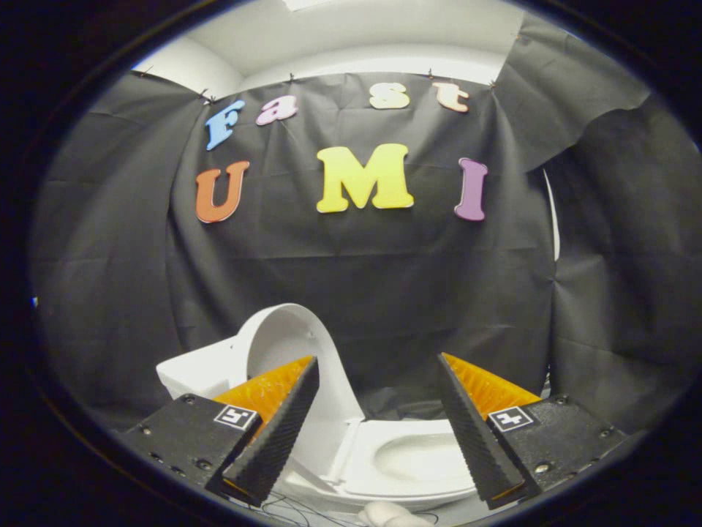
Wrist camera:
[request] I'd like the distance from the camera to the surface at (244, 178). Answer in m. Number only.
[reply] 0.943
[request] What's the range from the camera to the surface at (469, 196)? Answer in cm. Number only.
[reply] 89.1
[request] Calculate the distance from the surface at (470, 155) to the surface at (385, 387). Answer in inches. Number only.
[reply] 54.4
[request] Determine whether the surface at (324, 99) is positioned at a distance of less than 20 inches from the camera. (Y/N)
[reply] N
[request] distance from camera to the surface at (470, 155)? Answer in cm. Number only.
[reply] 86.7
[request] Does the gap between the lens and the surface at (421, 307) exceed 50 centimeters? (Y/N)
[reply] Y
